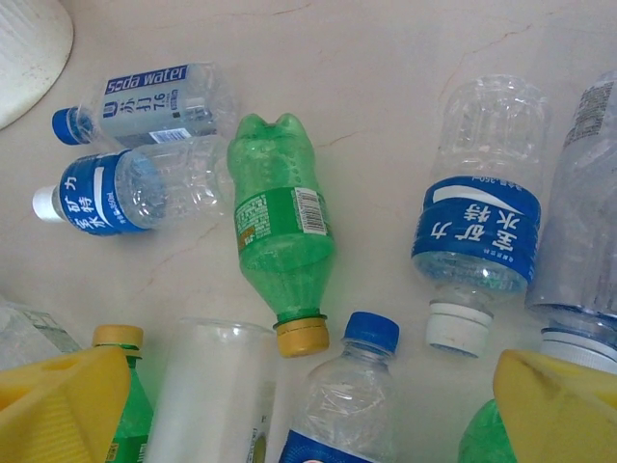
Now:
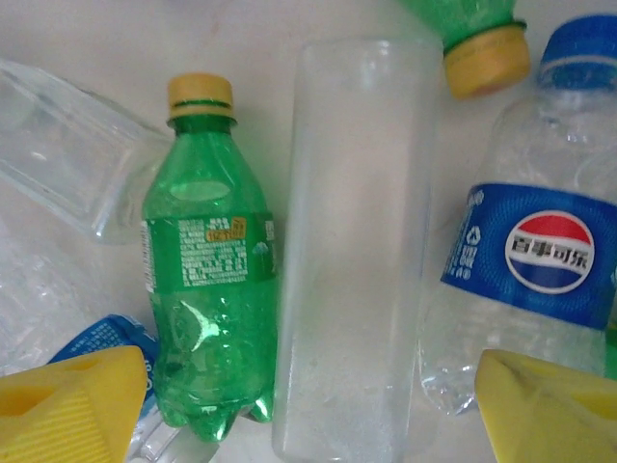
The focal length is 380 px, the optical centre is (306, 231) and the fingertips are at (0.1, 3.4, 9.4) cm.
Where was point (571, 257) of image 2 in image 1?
out of view
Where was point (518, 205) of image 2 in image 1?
[299, 451]
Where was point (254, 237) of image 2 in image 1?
[125, 459]
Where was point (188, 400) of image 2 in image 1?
out of view
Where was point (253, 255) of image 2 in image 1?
out of view
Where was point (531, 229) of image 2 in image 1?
out of view
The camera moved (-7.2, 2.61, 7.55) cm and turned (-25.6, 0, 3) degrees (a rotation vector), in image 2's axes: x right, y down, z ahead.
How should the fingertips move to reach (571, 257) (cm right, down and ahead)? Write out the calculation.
Same point in image 1: out of view, so can't triangulate
Depth ≈ 12.7 cm
Right of the camera = (x - centre x) · depth / focal length = (571 - 306) · 12.7 / 380 = 8.9 cm
Down from the camera = (y - centre y) · depth / focal length = (257 - 231) · 12.7 / 380 = 0.9 cm
Offset = (right, down, depth) - fingertips = (8.9, 0.9, 12.7) - (0.1, 3.4, 9.4) = (8.8, -2.5, 3.3) cm
If I closed now, would that point be between the fingertips? no
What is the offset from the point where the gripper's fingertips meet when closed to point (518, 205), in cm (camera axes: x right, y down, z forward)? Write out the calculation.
Same point in image 1: (299, 451)
Lens distortion: small
Corrected for the turn = (299, 451) rotated by (25.6, 0, -3) degrees = (306, 261)
Parallax in x = 306 - 518 = -212 px
Pixels from centre = 306 - 306 = 0 px
Depth = (focal length · move right - pixels from centre · move ahead) / parallax = (380 · (-7.2) - 0 · 7.55) / (-212) = (-2736 - 0) / (-212) = -2736 / (-212) = 12.9 cm
Right of the camera = (x - centre x) · depth / focal length = (518 - 306) · 12.9 / 380 = 7.2 cm
Down from the camera = (y - centre y) · depth / focal length = (205 - 231) · 12.9 / 380 = -0.9 cm
Offset = (right, down, depth) - fingertips = (7.2, -0.9, 12.9) - (0.1, 3.4, 9.4) = (7.1, -4.3, 3.5) cm
If I closed now, would that point be between the fingertips? no
